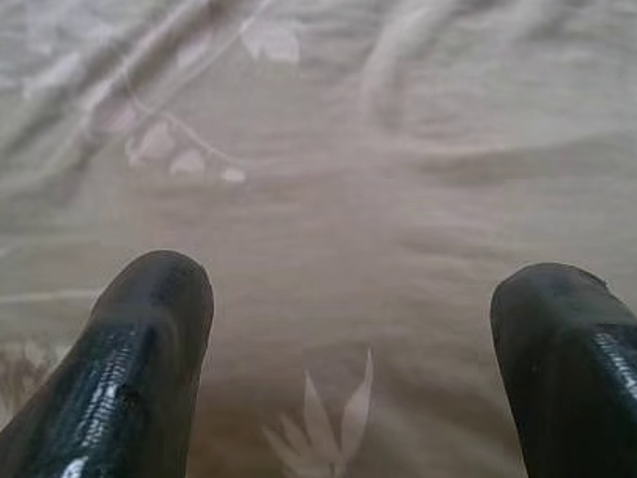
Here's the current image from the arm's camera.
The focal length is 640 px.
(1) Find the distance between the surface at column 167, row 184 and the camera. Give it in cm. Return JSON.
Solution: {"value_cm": 29.7}
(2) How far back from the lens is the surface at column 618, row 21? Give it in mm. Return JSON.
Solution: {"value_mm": 362}
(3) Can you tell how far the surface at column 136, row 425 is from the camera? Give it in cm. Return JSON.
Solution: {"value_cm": 6.1}
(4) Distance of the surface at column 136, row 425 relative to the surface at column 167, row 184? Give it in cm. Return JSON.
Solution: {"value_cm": 24.6}
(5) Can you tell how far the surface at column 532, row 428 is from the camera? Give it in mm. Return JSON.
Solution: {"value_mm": 87}
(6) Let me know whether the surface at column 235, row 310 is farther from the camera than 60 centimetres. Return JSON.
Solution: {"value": false}
